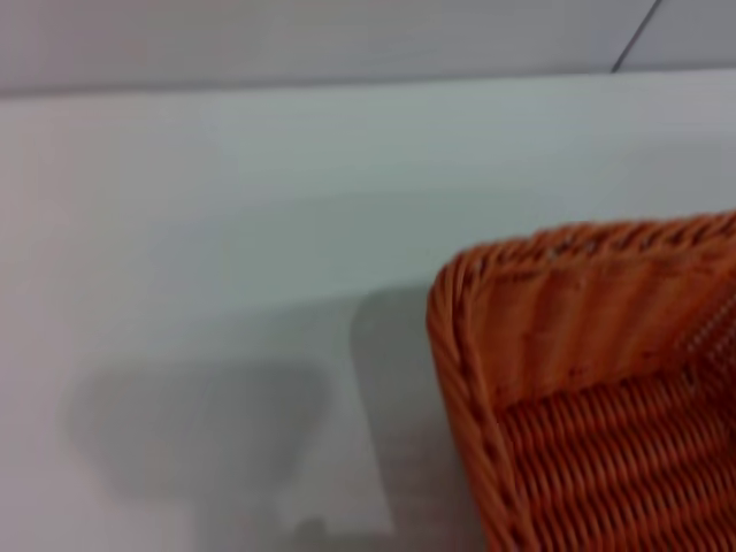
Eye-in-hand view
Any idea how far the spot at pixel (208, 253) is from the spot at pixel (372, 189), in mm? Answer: 92
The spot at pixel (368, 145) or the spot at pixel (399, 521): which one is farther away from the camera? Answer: spot at pixel (368, 145)
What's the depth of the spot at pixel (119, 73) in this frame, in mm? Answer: 360
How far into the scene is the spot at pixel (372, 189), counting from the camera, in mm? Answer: 363
